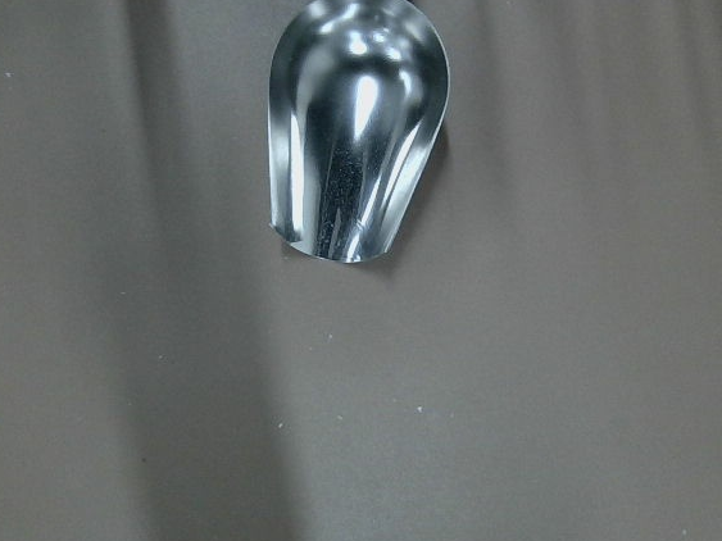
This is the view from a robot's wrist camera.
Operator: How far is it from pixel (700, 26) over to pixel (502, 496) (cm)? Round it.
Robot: ~31 cm
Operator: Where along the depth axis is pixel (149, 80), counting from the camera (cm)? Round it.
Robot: Roughly 35 cm.
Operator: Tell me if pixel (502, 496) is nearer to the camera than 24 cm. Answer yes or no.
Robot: no
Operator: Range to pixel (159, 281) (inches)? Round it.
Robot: 14 in from the camera.
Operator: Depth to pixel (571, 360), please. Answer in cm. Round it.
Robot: Pixel (571, 360) sits about 35 cm away.
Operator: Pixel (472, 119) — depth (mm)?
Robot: Pixel (472, 119) sits about 351 mm away.
